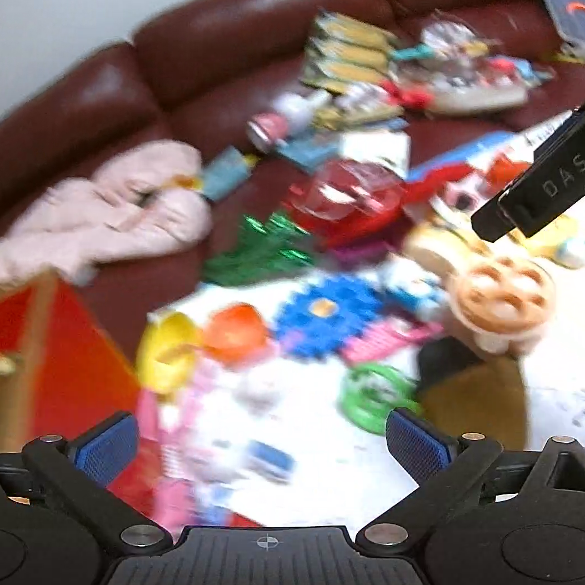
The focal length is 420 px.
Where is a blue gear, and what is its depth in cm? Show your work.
Pixel: (307, 335)
Opposite edges: (283, 344), (369, 283)
Apparent size = √((369 - 283)² + (344 - 283)²) = 105 px
Physical size ≈ 11.5 cm
Distance from the camera = focal length · physical size / apparent size = 420 · 11.5 / 105 = 46.0 cm
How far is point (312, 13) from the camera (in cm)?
87.3
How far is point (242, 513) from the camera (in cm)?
34.1
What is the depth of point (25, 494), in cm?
8.3
